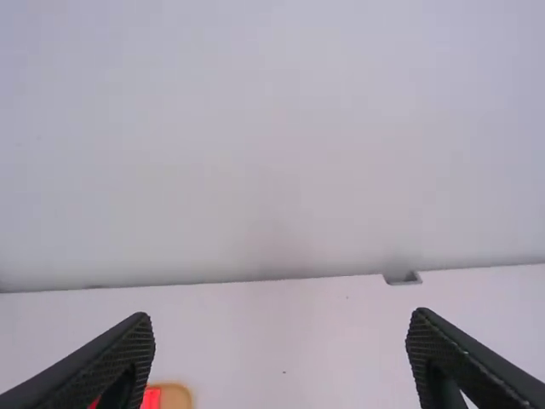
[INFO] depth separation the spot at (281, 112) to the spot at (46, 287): 0.14 m
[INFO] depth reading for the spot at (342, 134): 0.50 m
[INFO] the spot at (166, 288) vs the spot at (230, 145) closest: The spot at (230, 145)
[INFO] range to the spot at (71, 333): 0.52 m
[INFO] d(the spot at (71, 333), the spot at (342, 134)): 0.53 m
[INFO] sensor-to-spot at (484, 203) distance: 0.58 m
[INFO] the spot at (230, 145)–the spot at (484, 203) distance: 0.45 m
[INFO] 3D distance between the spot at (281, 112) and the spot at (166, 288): 0.37 m
